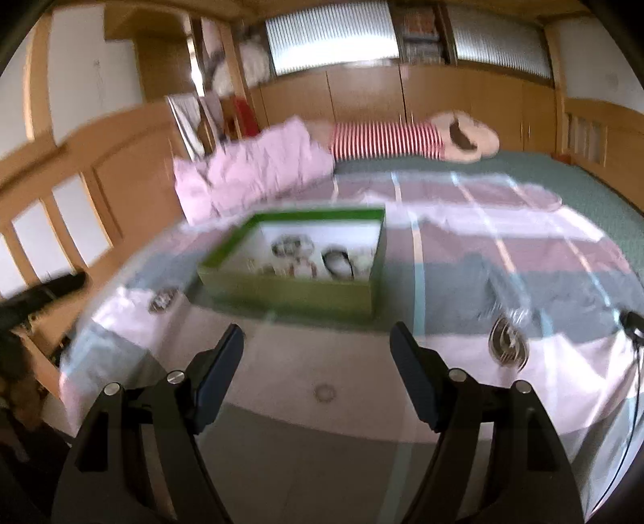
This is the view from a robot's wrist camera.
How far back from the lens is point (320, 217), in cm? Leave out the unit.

47.4

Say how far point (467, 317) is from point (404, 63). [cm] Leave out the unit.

136.3

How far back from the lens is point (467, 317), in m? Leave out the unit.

0.277

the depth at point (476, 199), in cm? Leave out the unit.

54.6

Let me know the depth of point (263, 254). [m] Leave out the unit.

0.498

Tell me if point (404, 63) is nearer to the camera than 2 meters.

Yes.

